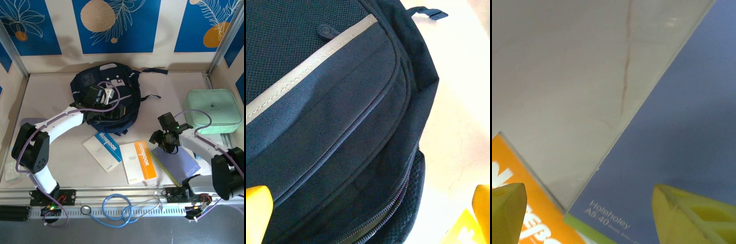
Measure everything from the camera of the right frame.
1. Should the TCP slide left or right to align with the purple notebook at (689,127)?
right
